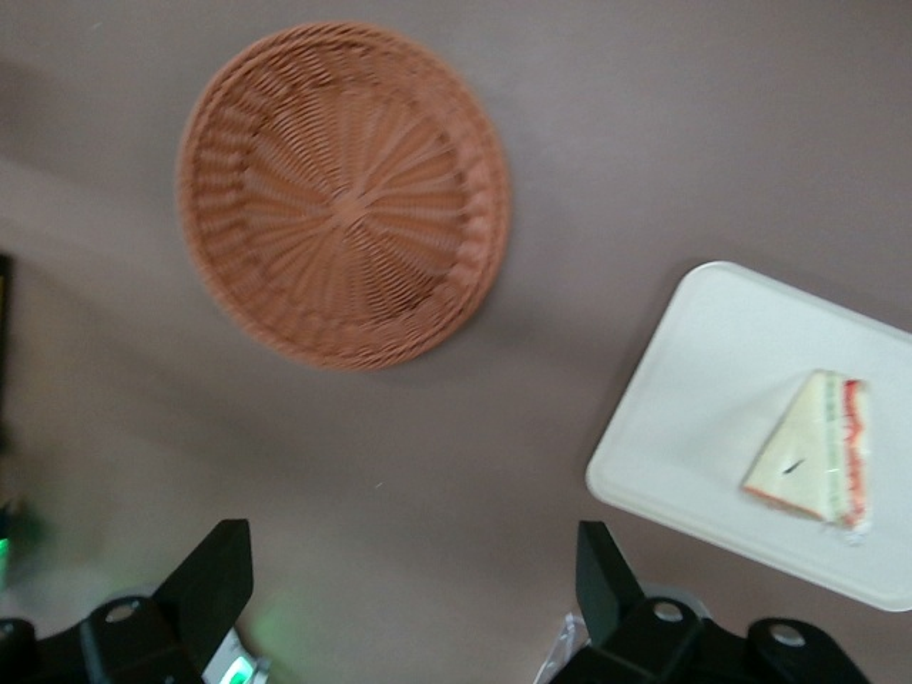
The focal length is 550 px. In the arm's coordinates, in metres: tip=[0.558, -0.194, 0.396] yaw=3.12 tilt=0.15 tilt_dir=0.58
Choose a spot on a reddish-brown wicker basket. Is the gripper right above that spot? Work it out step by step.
Reddish-brown wicker basket: pixel (342, 191)
Spot straight below the gripper: (494, 303)
Offset right in the picture ≈ -0.141 m
Offset up in the picture ≈ 0.107 m
Picture right, in the arm's axes = (cos(yaw), sin(yaw)) = (cos(3.12), sin(3.12)) = (-1.000, 0.022)
Picture up, in the arm's axes = (-sin(yaw), cos(yaw)) = (-0.022, -1.000)
Move = offset right × picture right + offset up × picture up = -0.141 × (-1.000, 0.022) + 0.107 × (-0.022, -1.000) = (0.139, -0.110) m
Target = tip + move = (0.558, -0.194) + (0.139, -0.110) = (0.697, -0.304) m
Distance to move = √(0.139² + (-0.110)²) = 0.177 m
Lined up (within 0.02 m)? 0.177 ≥ 0.02, so no
